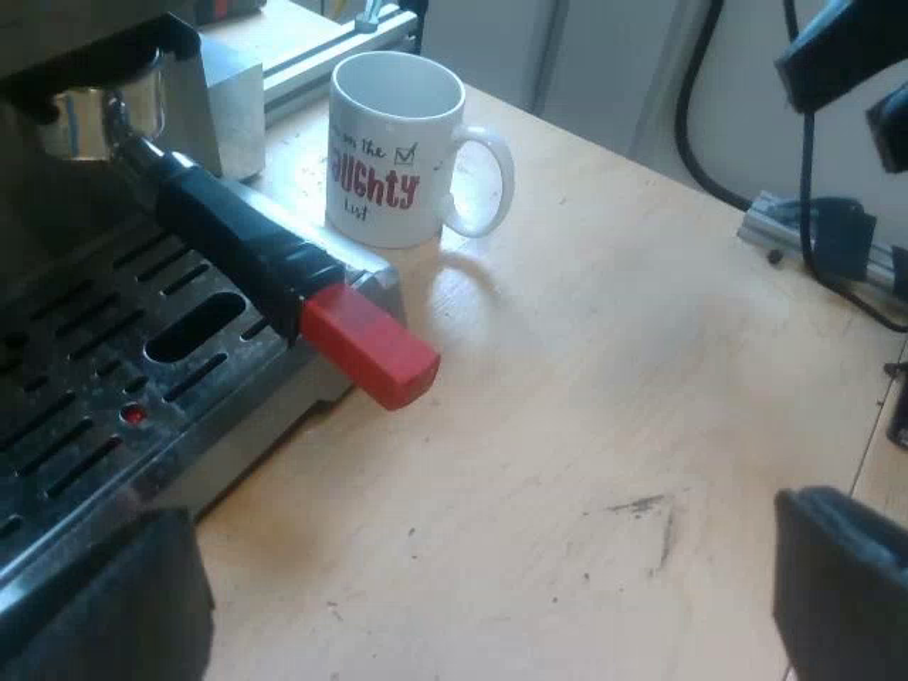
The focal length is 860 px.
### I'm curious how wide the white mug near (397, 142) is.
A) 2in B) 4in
B)

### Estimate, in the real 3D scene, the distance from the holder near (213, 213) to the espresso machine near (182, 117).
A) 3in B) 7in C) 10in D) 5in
B)

